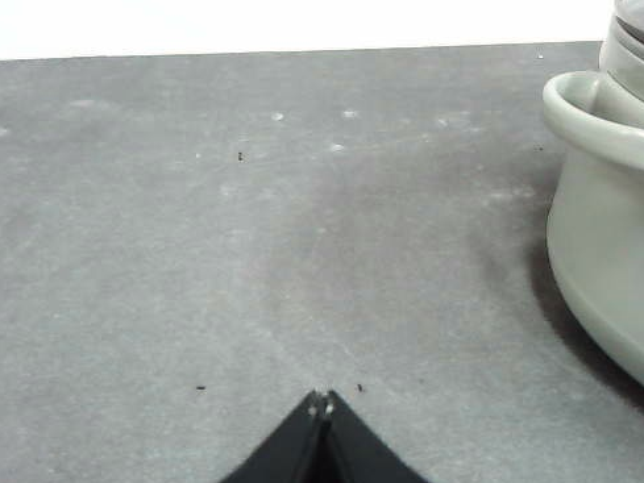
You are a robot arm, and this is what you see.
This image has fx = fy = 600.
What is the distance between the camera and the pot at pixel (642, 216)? 21.9 centimetres
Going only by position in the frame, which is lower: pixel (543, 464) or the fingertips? Pixel (543, 464)
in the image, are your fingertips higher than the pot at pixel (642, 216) No
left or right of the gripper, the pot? Right
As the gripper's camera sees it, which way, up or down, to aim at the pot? Up
